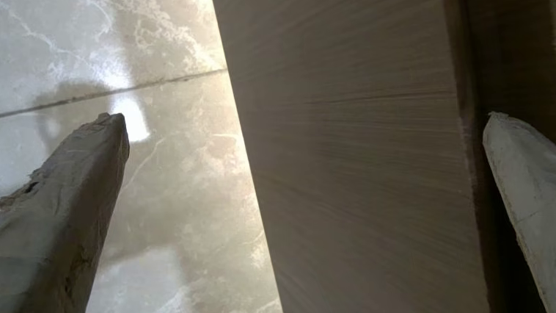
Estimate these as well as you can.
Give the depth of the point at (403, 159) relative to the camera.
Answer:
That's 164 mm.
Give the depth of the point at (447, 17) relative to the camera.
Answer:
That's 134 mm.
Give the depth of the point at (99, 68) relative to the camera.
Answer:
That's 538 mm.
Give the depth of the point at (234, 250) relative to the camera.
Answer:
That's 601 mm.
